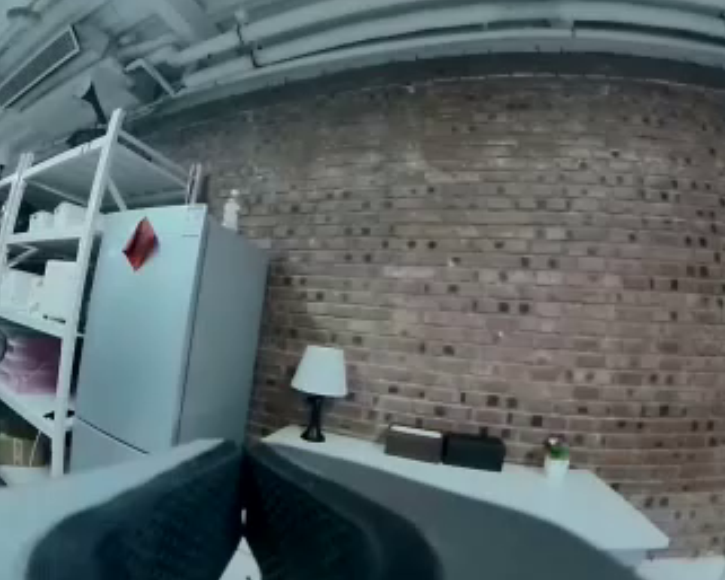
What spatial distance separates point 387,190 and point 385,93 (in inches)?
20.77

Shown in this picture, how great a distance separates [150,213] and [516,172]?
1.474 metres

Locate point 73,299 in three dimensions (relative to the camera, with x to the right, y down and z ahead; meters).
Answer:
(-1.089, 0.050, 1.004)

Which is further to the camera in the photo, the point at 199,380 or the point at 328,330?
the point at 328,330

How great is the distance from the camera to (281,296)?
1562 mm

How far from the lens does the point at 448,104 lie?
5.019ft

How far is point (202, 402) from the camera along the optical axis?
3.517 feet

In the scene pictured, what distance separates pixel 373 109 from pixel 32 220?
1997 millimetres

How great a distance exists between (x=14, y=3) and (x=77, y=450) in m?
2.679

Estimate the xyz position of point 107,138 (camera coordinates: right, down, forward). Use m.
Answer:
(-1.038, -0.656, 1.092)

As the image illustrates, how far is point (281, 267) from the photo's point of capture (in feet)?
5.194

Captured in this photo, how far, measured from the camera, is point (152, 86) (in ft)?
5.506

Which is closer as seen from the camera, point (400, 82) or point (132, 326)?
point (132, 326)

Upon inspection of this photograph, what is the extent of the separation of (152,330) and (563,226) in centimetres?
159.2

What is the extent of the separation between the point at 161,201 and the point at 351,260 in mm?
1198

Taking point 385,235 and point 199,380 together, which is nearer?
point 199,380

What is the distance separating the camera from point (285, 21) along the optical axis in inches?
50.42

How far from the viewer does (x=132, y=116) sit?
1807mm

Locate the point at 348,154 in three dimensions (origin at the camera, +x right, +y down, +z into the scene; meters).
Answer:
(-0.043, -0.643, 1.595)

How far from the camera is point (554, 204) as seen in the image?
139.4 cm

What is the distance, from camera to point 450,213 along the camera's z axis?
1.471 m
